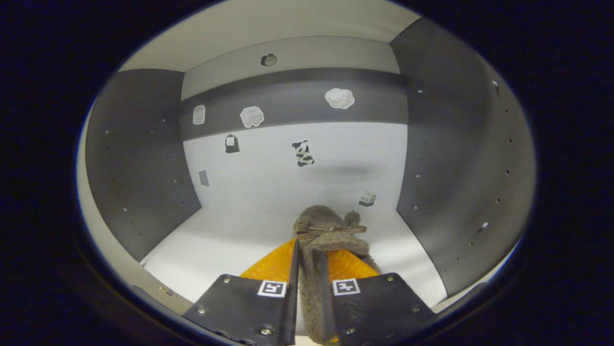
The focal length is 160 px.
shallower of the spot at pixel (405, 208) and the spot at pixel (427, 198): the spot at pixel (427, 198)
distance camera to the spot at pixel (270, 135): 27 cm
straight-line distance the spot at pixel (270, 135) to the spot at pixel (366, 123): 18 cm
